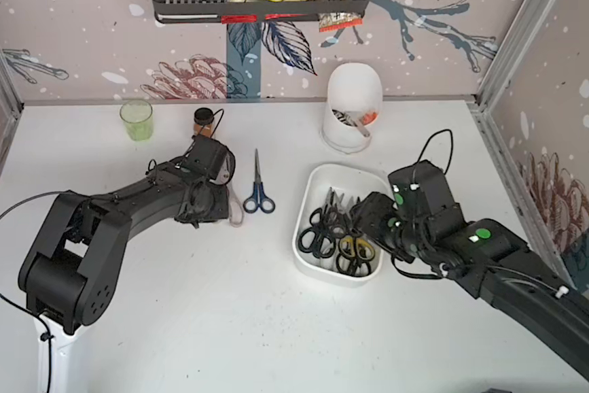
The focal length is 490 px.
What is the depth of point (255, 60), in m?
1.210
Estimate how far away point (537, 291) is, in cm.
50.5
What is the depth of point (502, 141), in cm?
120.5
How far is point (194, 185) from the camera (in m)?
0.736
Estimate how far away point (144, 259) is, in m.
0.967
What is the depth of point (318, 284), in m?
0.916
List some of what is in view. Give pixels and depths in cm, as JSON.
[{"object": "blue handled scissors", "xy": [259, 200], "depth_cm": 104.0}, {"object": "green plastic cup", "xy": [138, 116], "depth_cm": 113.4}, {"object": "white round container", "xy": [356, 88], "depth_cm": 107.4}, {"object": "small snack packet", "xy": [326, 21], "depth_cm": 90.9}]
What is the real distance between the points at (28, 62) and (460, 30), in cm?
103.1
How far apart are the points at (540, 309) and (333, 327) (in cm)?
43.5
